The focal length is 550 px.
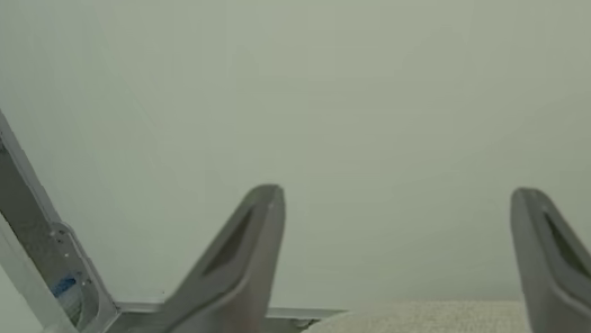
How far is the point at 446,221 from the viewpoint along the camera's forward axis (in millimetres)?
619

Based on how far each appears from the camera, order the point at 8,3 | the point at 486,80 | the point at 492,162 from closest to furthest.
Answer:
the point at 486,80 < the point at 492,162 < the point at 8,3

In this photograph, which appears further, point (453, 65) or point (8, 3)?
point (8, 3)

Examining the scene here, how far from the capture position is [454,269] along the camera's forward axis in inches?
25.48

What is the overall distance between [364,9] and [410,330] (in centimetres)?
31.7

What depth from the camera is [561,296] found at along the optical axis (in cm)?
7.4

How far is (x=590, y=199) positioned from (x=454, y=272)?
187mm

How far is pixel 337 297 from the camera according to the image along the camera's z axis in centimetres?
73.8

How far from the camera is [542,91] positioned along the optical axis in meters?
0.505

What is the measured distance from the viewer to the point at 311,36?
56.5cm

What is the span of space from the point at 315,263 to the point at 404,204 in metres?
0.162

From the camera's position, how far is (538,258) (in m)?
0.083

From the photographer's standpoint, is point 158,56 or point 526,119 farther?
point 158,56

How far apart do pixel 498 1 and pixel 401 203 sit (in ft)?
0.822

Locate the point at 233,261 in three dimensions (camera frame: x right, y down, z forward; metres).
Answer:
(-0.009, 0.015, 0.088)

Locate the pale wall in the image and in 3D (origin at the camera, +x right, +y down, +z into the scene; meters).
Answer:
[381,16], at (0.084, -0.146, 0.529)

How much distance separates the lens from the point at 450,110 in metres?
0.549

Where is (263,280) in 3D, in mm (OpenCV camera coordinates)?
(-5, 19, 92)
